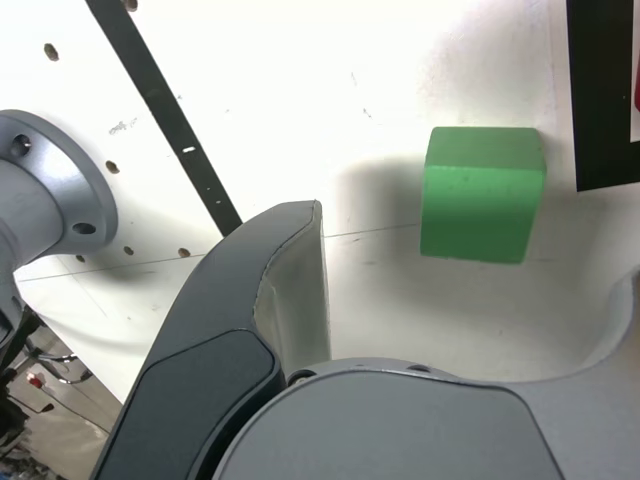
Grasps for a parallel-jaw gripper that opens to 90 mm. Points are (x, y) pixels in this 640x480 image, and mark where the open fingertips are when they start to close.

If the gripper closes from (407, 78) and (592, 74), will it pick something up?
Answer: No

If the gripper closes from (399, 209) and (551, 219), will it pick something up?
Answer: Yes

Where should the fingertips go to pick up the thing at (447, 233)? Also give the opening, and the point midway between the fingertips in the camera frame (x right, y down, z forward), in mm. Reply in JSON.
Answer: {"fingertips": [[401, 174], [556, 187]], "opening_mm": 61, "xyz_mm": [66, -25, 163]}

